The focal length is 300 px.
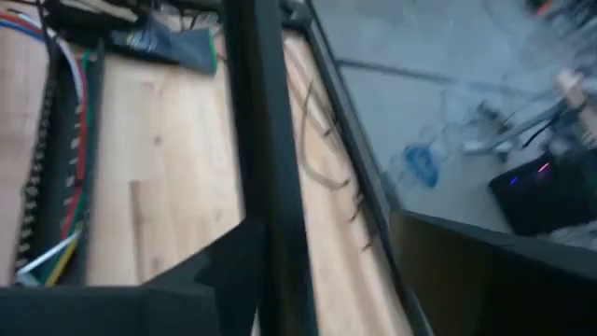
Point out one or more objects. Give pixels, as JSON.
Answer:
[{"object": "cables", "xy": [82, 140]}]

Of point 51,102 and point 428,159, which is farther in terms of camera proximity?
point 428,159

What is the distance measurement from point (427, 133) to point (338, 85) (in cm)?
190.6

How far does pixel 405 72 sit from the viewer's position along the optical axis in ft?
8.39

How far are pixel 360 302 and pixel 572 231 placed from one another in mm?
2513

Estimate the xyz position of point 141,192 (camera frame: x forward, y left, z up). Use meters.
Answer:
(0.374, 0.196, -0.027)

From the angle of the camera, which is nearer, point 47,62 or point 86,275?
point 86,275

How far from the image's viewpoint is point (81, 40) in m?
0.41

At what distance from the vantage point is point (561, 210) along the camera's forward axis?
1947 mm

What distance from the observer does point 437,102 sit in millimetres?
2572

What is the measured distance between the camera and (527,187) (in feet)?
6.92

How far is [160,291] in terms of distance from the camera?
0.139ft

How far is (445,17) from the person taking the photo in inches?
139.76

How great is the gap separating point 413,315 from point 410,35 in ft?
10.05

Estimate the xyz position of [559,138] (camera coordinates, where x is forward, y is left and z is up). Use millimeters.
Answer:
(2032, -1769, 219)

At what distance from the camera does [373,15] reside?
9.086 feet

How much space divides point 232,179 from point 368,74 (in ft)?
6.90
